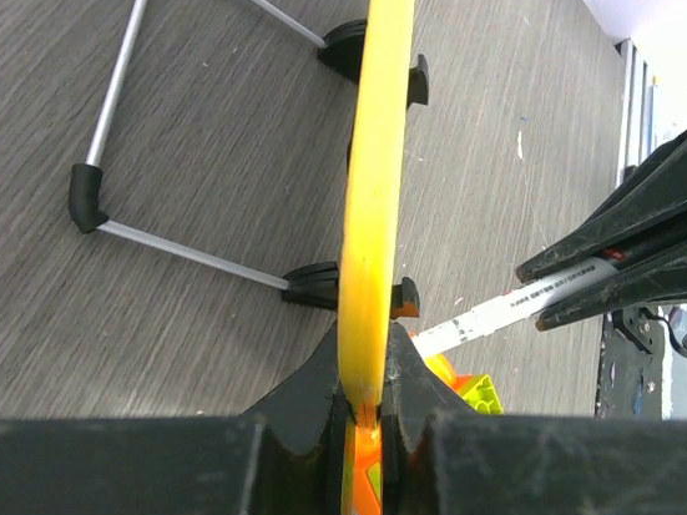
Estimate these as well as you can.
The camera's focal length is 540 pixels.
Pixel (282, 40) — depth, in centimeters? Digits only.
30.2

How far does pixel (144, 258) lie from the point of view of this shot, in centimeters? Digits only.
22.7

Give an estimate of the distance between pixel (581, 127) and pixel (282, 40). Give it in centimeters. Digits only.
34.9

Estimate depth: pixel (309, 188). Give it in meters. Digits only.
0.290

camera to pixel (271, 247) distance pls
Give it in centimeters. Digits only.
26.7

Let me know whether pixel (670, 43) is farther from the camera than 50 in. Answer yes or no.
no

